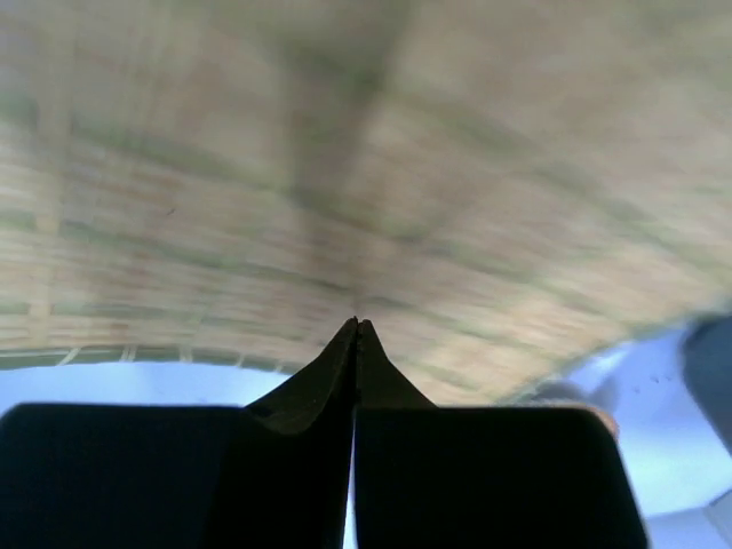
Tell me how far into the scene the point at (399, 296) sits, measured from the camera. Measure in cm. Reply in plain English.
It's roughly 19.5cm from the lens.
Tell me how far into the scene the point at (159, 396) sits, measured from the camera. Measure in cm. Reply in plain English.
It's roughly 20.5cm from the lens.
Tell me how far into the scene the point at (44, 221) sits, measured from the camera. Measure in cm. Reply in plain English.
It's roughly 13.9cm from the lens.
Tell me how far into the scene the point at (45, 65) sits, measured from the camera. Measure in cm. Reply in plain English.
It's roughly 11.2cm from the lens.
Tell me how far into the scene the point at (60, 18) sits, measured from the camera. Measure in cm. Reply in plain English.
It's roughly 10.7cm from the lens.
